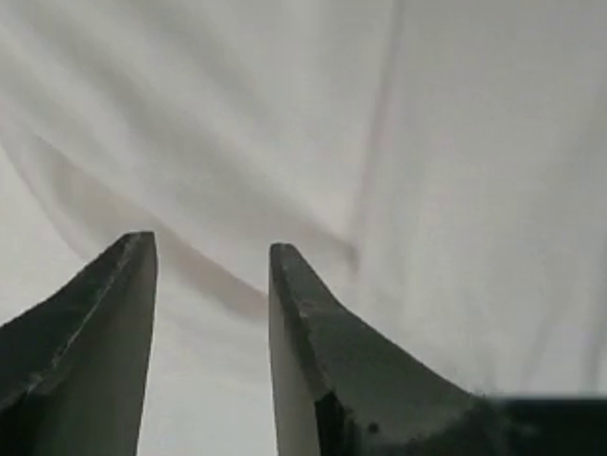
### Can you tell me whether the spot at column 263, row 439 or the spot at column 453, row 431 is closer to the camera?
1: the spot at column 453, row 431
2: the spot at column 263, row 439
1

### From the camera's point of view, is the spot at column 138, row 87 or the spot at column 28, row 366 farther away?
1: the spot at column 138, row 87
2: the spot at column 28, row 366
1

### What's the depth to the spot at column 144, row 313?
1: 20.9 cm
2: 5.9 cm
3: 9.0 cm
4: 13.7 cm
4

